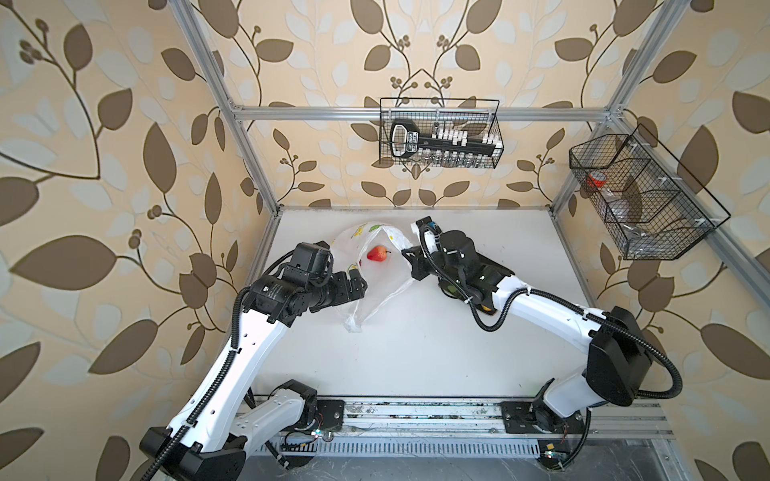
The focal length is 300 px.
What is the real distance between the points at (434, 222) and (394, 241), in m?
0.157
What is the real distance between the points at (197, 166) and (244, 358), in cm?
63.3
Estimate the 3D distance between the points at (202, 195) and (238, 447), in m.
0.669
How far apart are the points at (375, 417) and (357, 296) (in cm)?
36.7
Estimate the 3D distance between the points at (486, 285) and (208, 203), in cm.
79.0
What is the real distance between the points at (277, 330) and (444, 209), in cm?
91.8
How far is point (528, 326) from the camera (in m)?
0.537
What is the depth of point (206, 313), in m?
0.853
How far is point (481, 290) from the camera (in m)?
0.582
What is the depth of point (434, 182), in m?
1.167
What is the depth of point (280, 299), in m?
0.462
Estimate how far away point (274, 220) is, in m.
1.271
